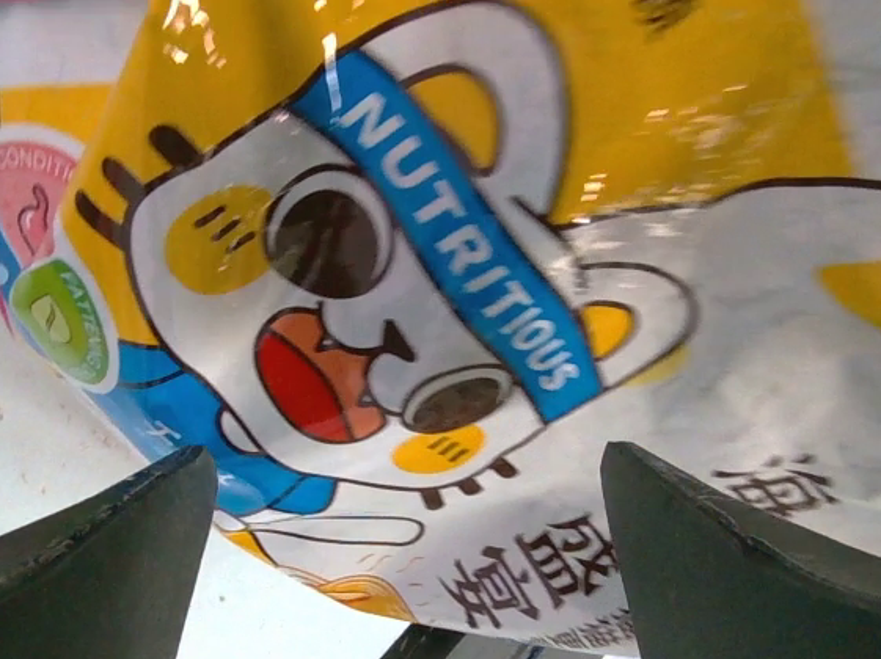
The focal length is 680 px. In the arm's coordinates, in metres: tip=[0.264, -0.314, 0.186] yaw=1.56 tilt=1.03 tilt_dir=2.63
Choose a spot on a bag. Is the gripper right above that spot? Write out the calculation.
Bag: at (470, 236)
Going straight down, the gripper lands at: (382, 453)
Gap right in the picture ~ -0.005 m, after correcting for the viewing angle (in raw pixels, the point is right of the landing spot)
Gap up in the picture ~ 0.044 m
Picture right, in the arm's axes = (cos(yaw), sin(yaw)) = (cos(1.56), sin(1.56)) = (0.011, 1.000)
Picture up, in the arm's axes = (-sin(yaw), cos(yaw)) = (-1.000, 0.011)
Move = gap right * picture right + gap up * picture up = -0.005 * (0.011, 1.000) + 0.044 * (-1.000, 0.011) = (-0.044, -0.005) m
New position = tip + move = (0.264, -0.314) + (-0.044, -0.005) = (0.220, -0.319) m
Distance to move = sqrt((-0.044)**2 + (-0.005)**2) = 0.044 m
Lined up (within 0.02 m)? 0.044 >= 0.02, so no
